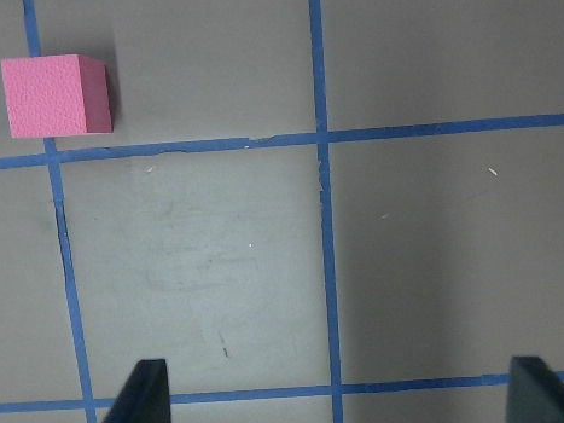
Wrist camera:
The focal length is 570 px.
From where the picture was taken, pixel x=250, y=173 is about 0.502 m away.
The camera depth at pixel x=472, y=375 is 0.525 m.
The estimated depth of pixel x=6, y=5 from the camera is 0.488 m.
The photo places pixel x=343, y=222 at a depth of 0.506 m.
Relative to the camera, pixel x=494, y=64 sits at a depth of 0.477 m.
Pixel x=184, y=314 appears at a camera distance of 0.528 m.
